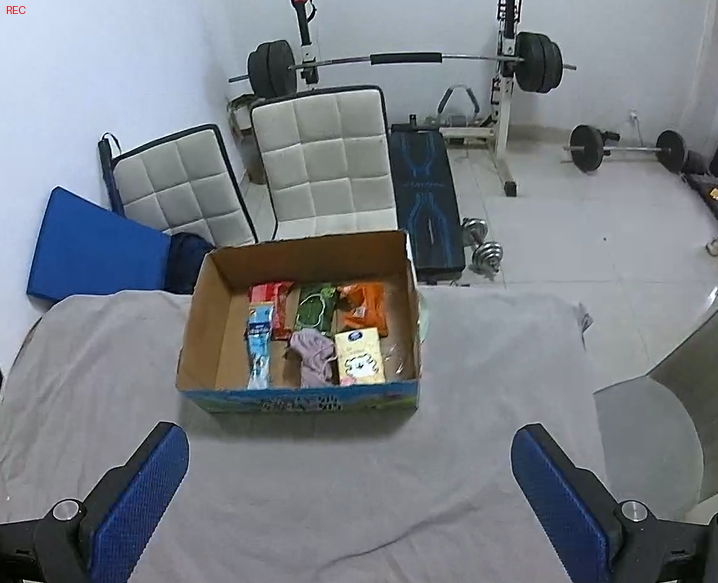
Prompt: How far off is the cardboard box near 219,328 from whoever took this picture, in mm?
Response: About 642 millimeters.

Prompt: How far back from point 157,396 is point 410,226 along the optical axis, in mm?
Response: Roughly 1023 millimeters.

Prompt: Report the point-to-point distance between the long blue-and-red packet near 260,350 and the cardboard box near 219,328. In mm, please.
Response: Roughly 108 millimeters in a straight line.

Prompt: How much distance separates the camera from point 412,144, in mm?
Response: Its depth is about 1898 millimeters.

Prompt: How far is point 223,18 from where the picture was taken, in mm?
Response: Point 223,18 sits about 1639 millimeters away.

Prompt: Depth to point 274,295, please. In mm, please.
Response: It's 643 millimeters away.

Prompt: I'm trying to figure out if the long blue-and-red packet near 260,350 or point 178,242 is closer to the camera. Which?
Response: The long blue-and-red packet near 260,350 is closer to the camera.

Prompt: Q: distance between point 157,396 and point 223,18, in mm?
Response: Approximately 2020 millimeters.

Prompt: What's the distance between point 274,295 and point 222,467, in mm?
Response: Approximately 293 millimeters.

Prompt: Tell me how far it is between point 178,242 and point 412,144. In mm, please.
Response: That's roughly 1284 millimeters.

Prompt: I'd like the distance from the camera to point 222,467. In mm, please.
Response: The depth is 507 millimeters.

